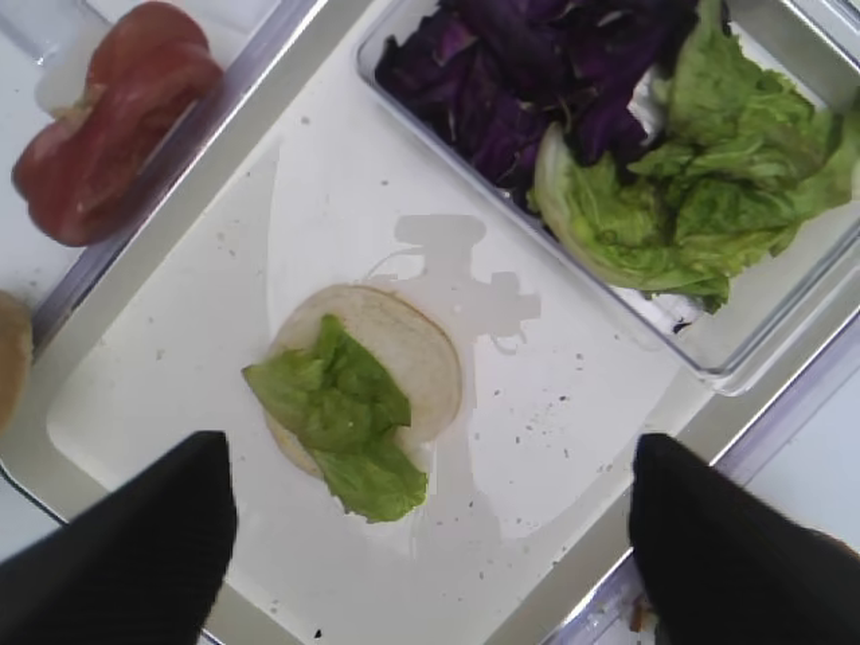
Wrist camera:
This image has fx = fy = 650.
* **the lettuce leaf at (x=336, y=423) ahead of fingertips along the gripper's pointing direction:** 5.6 in
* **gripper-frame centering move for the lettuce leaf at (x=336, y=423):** left by 1.6 in; down by 3.0 in
